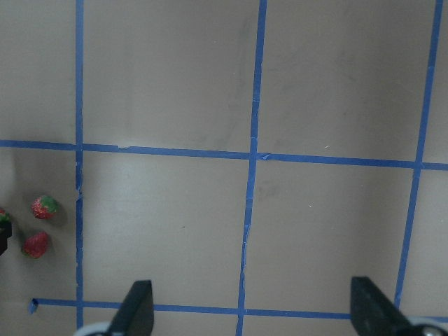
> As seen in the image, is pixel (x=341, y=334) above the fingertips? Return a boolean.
False
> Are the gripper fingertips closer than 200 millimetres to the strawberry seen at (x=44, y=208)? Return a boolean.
False
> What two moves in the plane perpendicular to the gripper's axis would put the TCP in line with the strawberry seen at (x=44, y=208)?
259 millimetres to the left / 24 millimetres down
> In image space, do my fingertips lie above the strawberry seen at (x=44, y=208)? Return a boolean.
False
